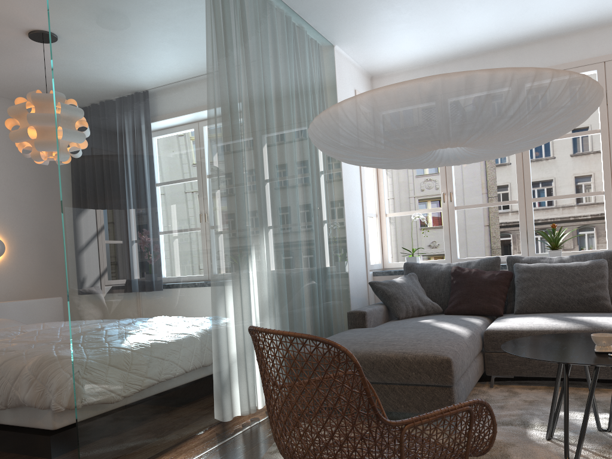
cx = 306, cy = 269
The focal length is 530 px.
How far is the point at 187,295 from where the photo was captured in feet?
8.61

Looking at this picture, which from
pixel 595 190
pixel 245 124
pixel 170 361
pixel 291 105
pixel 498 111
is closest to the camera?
pixel 498 111

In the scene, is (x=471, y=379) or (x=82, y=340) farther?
(x=471, y=379)

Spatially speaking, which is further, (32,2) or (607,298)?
(607,298)

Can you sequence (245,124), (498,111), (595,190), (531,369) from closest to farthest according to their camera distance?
1. (498,111)
2. (245,124)
3. (531,369)
4. (595,190)

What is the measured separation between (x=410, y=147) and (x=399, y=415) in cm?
153

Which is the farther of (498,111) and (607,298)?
(607,298)

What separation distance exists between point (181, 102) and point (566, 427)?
235 centimetres

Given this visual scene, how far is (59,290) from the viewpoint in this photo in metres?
5.79

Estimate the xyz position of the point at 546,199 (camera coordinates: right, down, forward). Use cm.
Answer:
(215, -63, 473)

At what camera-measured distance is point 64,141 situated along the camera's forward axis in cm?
202

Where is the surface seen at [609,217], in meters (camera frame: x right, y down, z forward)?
(2.59, -0.44, 4.51)

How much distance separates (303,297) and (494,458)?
179 cm

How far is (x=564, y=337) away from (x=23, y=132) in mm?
3731

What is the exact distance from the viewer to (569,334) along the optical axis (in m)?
2.72

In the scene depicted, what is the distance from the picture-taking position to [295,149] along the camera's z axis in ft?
12.4

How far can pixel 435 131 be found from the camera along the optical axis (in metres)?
2.35

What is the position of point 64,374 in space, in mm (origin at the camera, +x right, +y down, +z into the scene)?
(-1232, 537, 2700)

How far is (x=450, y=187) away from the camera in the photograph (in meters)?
5.09

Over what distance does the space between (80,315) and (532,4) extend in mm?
3946

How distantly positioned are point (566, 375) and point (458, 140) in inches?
45.7

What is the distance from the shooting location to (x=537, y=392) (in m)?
3.37

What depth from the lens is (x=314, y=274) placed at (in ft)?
12.9
